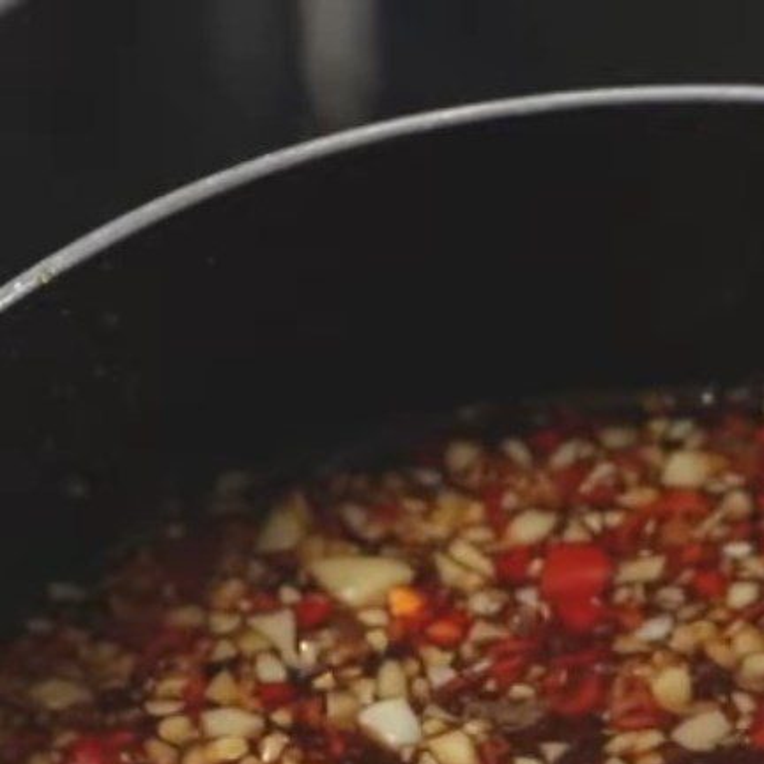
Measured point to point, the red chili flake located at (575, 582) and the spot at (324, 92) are 3.0 inches apart.
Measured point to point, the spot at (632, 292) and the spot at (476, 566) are 1.6 inches apart.
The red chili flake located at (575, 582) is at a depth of 18.9 inches.
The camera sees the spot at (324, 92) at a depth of 20.1 inches.
